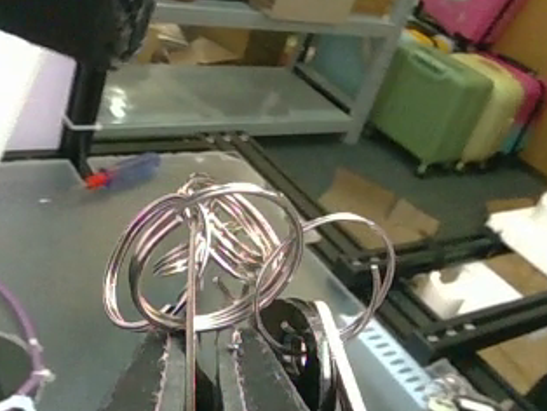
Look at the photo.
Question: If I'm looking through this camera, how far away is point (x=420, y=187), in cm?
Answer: From the lens, point (x=420, y=187) is about 286 cm away.

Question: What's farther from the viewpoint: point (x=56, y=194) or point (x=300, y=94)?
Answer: Of the two, point (x=56, y=194) and point (x=300, y=94), the farther is point (x=300, y=94).

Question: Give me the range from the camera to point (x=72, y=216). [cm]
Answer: The camera sees point (x=72, y=216) at a depth of 71 cm.

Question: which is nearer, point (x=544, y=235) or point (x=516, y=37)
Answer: Comparing point (x=544, y=235) with point (x=516, y=37), the nearer to the camera is point (x=544, y=235).

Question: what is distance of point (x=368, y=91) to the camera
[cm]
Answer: The camera sees point (x=368, y=91) at a depth of 291 cm.

